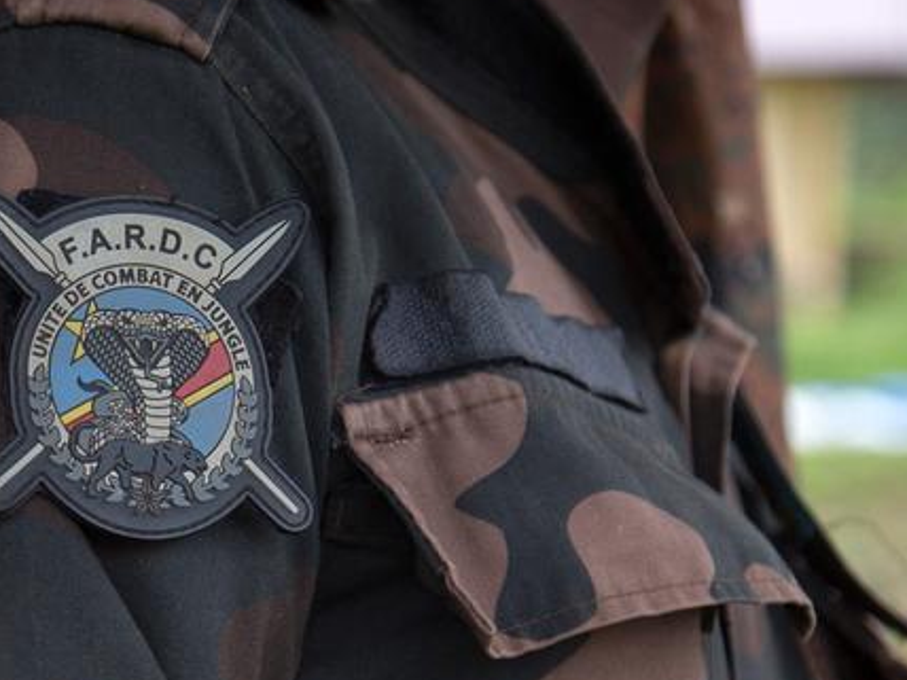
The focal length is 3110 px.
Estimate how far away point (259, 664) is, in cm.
74.7
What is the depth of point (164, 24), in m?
0.776
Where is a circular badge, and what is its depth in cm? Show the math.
Pixel: (136, 363)
Opposite edges: (102, 202), (174, 532)
Size in pixels = √((174 − 102)² + (532 − 202)²) = 338 px
True size ≈ 7.9 cm
Depth = focal length × true size ÷ size in pixels = 3110 × 7.9 ÷ 338 = 72.7 cm
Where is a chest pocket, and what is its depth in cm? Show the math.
Pixel: (543, 477)
Opposite edges: (374, 342), (810, 621)
Size in pixels = √((810 − 374)² + (621 − 342)²) = 518 px
True size ≈ 13.6 cm
Depth = focal length × true size ÷ size in pixels = 3110 × 13.6 ÷ 518 = 81.7 cm
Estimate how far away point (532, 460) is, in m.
0.818
